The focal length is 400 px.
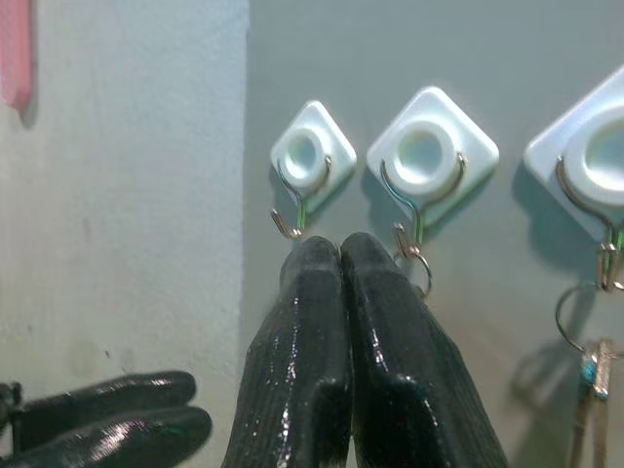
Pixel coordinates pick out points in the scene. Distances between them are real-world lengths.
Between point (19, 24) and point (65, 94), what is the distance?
0.401ft

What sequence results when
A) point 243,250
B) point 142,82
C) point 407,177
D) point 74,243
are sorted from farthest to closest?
point 74,243
point 142,82
point 243,250
point 407,177

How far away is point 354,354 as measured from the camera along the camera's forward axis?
0.210 ft

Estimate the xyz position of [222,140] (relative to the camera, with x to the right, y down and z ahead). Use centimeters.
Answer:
(-5.2, -5.2, 22.8)

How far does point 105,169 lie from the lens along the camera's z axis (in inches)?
13.28

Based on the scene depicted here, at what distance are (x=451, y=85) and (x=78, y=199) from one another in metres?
0.368

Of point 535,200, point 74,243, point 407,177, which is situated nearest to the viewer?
point 535,200

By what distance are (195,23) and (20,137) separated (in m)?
0.366

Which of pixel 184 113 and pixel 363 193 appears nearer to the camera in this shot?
pixel 363 193

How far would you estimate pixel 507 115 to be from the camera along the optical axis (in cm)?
12.5

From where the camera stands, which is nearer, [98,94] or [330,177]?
[330,177]

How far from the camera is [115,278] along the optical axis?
336 millimetres

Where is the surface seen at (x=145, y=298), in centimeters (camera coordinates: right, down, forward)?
(-12.7, 5.3, 30.1)

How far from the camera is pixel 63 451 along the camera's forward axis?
12.5cm

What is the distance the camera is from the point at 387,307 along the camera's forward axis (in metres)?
0.066

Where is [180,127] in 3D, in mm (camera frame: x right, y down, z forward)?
(-86, -67, 257)

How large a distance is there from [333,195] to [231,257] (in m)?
0.083

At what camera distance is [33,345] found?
50.7 centimetres

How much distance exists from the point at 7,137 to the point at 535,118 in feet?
1.995

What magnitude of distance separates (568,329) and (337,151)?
0.107 metres

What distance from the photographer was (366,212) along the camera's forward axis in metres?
0.168

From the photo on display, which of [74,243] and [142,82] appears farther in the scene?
[74,243]

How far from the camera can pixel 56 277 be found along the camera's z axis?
43.6 centimetres
